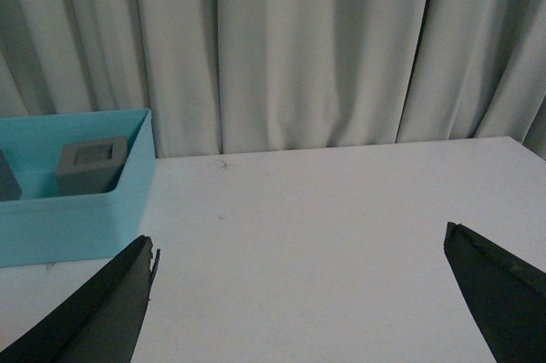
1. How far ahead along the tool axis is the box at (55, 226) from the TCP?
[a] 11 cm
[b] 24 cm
[b] 24 cm
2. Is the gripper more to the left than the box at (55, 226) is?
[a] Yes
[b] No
[b] No
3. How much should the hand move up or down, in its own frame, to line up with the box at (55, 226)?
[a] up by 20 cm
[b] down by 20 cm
[b] down by 20 cm
